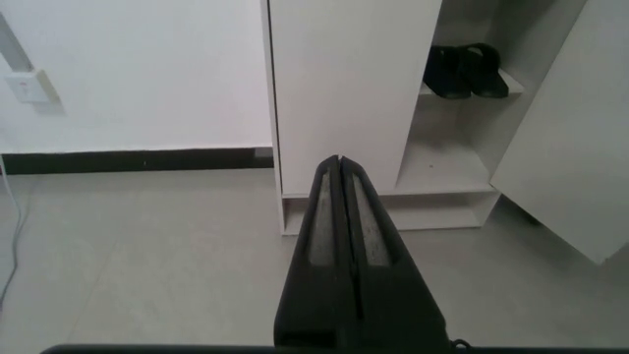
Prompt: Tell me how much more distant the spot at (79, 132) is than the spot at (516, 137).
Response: 8.1 in.

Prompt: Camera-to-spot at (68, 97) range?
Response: 30.3 in.

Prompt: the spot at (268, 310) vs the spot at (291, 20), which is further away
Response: The spot at (268, 310).

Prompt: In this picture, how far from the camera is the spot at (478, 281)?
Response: 27.8 in.

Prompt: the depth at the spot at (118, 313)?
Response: 25.4 in.

